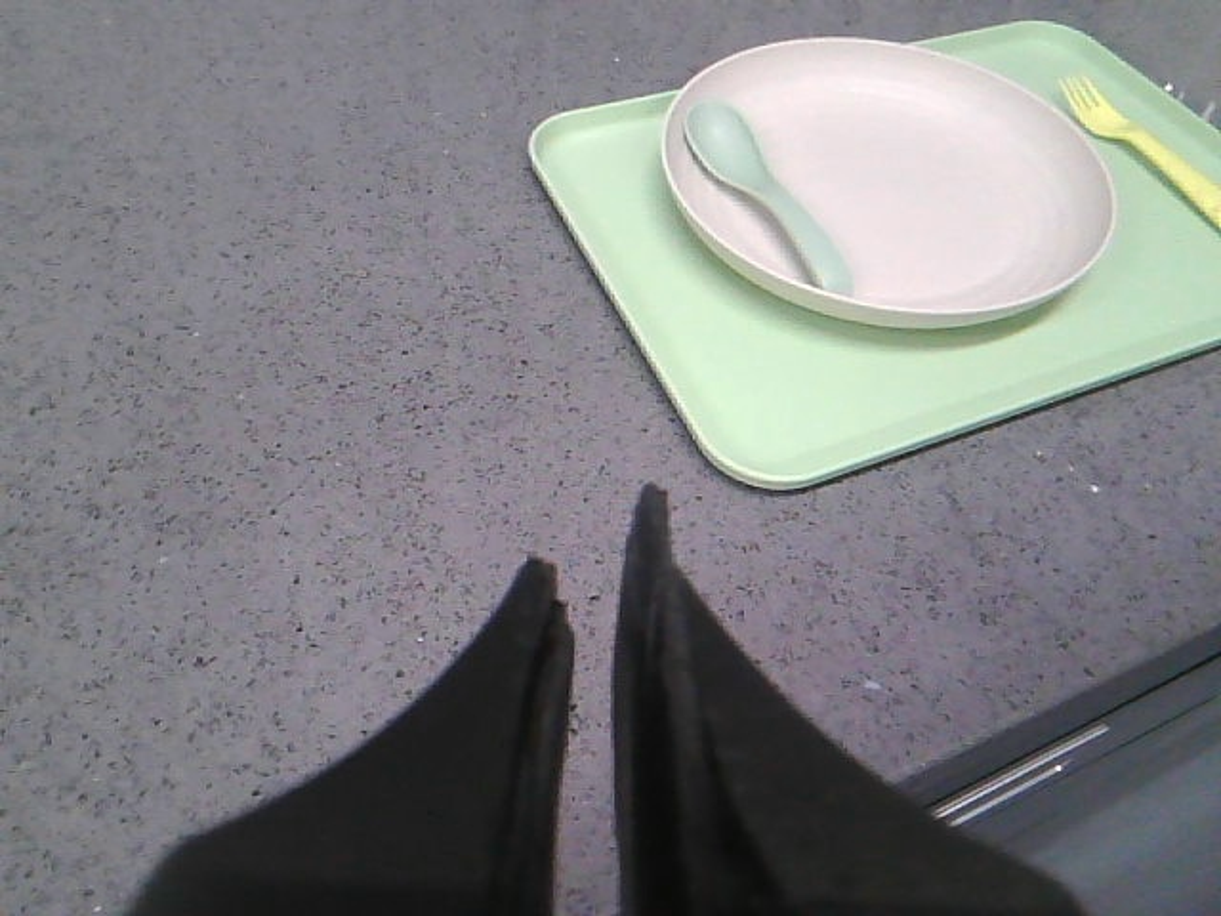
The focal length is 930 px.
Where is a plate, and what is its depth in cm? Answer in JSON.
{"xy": [964, 201], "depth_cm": 49.7}
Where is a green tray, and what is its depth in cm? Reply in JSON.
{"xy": [790, 395], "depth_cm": 40.8}
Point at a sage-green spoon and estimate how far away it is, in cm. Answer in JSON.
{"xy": [722, 144], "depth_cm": 49.5}
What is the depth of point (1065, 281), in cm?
42.5
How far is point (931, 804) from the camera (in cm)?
30.0
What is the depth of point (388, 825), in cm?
6.3
